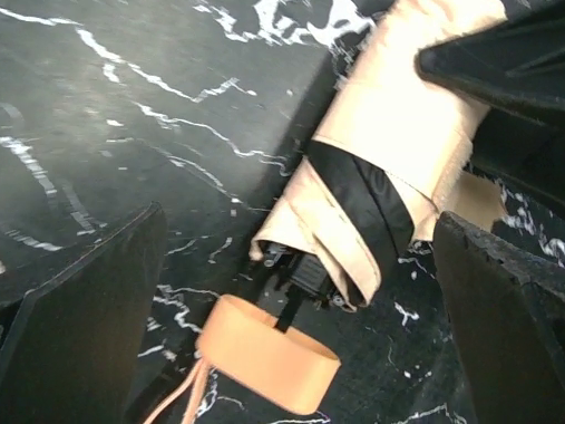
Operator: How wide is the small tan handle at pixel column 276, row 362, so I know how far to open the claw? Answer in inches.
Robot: 0.9 inches
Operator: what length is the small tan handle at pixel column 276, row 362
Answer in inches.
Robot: 2.0 inches
